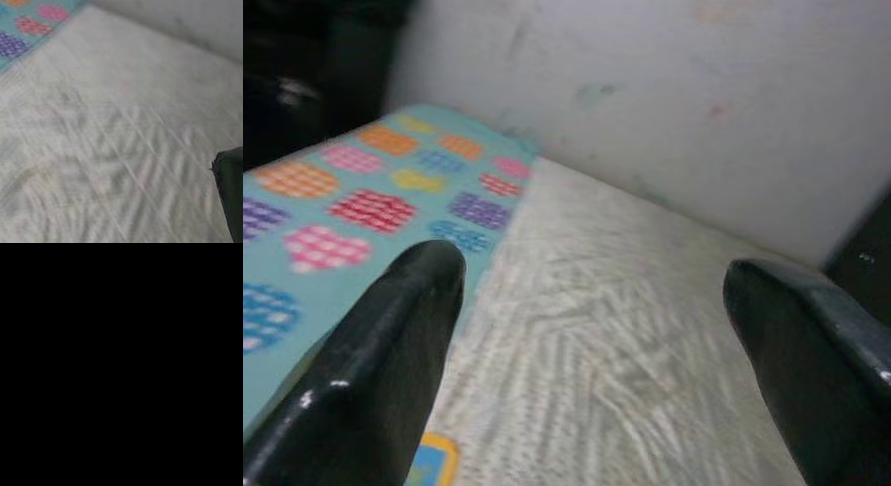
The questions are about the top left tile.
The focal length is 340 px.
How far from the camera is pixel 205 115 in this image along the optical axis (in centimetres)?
97.4

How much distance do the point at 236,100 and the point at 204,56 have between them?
0.289 meters

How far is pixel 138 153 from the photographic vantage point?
2.448 feet

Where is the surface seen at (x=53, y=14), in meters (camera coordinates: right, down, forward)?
(-0.240, -0.374, 1.195)

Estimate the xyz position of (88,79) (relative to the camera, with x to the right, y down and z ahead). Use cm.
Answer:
(-9.2, -11.4, 93.1)

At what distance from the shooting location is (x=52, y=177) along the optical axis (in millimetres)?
612

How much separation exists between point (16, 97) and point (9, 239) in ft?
1.229

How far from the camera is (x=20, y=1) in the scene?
46.97 inches

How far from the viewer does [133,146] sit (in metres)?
0.763

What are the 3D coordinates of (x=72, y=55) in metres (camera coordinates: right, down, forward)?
(-0.148, -0.196, 1.016)

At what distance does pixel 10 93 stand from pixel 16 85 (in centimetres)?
3.9

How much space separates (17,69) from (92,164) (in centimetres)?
36.0

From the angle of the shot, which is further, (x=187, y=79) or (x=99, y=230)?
(x=187, y=79)

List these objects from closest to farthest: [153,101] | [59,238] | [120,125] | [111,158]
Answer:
[59,238]
[111,158]
[120,125]
[153,101]

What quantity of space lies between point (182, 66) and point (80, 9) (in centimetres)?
45.4

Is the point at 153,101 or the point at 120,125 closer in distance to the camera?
the point at 120,125

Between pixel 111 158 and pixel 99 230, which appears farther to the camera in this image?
pixel 111 158

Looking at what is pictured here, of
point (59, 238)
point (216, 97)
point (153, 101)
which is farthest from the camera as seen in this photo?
point (216, 97)

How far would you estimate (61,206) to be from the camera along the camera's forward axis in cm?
56.7

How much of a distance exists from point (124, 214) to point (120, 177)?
88 millimetres

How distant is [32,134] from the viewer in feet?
2.255

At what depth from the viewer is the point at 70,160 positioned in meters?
0.663

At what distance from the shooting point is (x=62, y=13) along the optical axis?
1222 millimetres
